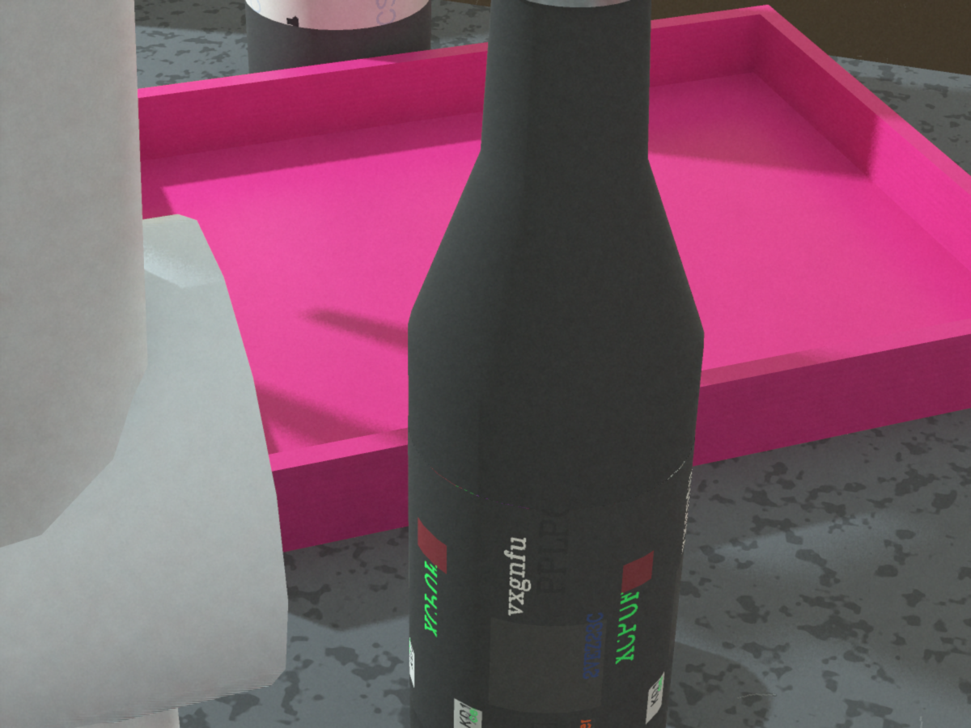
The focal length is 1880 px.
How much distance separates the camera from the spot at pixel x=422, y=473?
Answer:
38 centimetres.
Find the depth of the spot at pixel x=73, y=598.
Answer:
25 centimetres.
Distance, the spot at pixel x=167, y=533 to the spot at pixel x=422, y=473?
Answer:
14 centimetres.
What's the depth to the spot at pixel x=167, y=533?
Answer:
25 centimetres.
